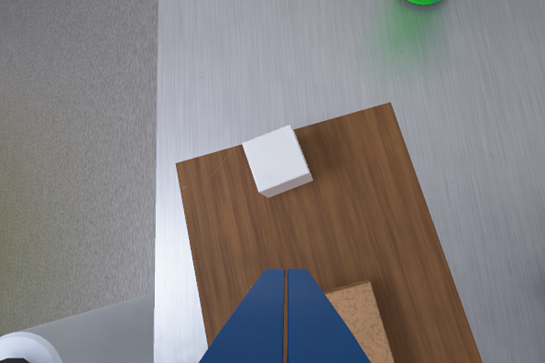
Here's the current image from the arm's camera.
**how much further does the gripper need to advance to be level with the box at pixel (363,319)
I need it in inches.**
It's 5.1 in.

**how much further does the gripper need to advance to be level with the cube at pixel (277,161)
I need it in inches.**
It's 6.3 in.

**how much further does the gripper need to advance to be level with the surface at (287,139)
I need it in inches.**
It's 6.6 in.

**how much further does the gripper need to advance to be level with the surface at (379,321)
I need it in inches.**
It's 5.1 in.

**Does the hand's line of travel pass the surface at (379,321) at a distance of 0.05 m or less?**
No.

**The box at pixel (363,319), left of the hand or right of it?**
Right for the box at pixel (363,319).

